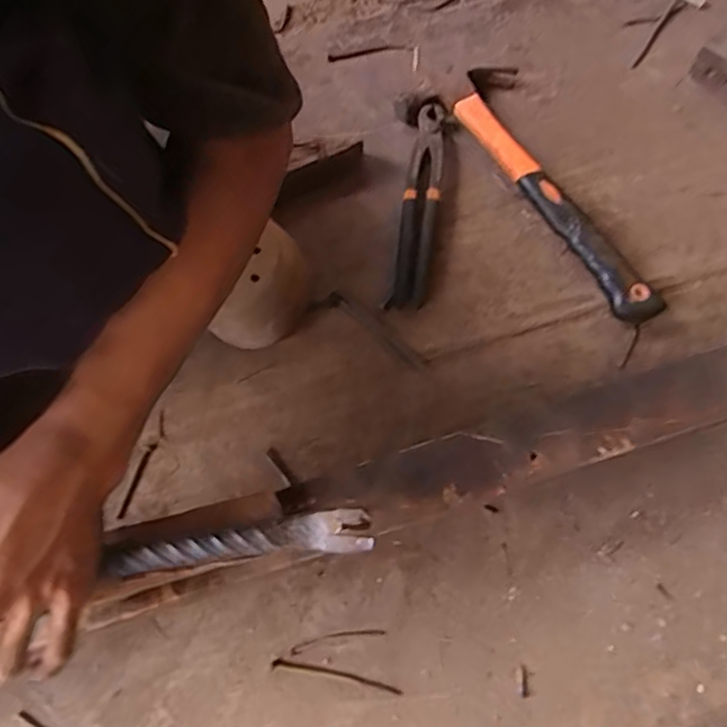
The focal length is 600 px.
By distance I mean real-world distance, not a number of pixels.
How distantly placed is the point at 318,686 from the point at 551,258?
43.5cm

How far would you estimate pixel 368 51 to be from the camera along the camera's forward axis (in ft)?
2.216

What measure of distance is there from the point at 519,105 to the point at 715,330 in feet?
1.014

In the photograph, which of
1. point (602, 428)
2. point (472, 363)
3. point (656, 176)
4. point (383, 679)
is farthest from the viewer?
point (656, 176)

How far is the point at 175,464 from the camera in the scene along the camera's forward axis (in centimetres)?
53.0

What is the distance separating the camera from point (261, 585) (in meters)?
0.495

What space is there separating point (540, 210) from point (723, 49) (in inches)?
9.96

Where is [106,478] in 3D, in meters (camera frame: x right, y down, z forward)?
(-0.142, 0.063, 0.334)

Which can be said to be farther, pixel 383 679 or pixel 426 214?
pixel 426 214

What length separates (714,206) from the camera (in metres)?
0.608

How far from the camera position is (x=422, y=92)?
631 millimetres

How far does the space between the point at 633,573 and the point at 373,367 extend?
0.278 meters

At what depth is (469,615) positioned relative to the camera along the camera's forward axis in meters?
0.489

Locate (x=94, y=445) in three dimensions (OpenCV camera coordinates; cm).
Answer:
(-14.6, 4.5, 32.8)

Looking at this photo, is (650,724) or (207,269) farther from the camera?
(650,724)

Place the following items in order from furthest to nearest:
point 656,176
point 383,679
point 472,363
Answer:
1. point 656,176
2. point 472,363
3. point 383,679

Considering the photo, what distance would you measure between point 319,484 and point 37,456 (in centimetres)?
17.6

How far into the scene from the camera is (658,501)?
1.677ft

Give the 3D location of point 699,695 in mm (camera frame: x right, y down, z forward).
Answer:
(261, 258, 470)

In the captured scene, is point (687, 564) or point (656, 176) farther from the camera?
point (656, 176)

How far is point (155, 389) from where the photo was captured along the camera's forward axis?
347 mm

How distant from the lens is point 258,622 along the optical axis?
0.487 m

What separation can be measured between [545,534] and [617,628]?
0.089m
